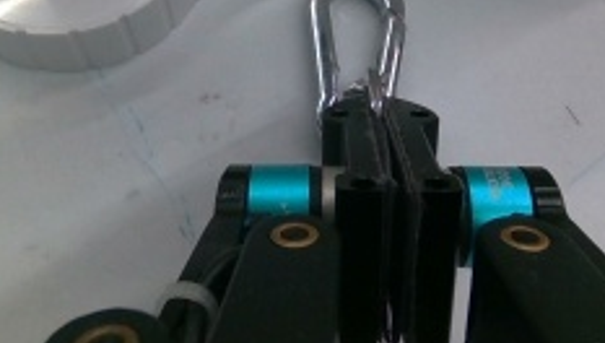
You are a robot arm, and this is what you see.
**Question:** How far does the camera sit from the small silver carabiner at pixel <357, 40>?
**Answer:** 0.132m.

**Question:** Estimate depth: the point at <567, 248>.
**Answer:** 0.067m.

**Question:** Which of these two is further from the camera: the point at <71, 14>, the point at <523, 271>?
**Answer:** The point at <71, 14>.

**Question:** Tell me how far into the scene the point at <307, 123> sits, measured from the camera.
**Answer:** 0.125m.

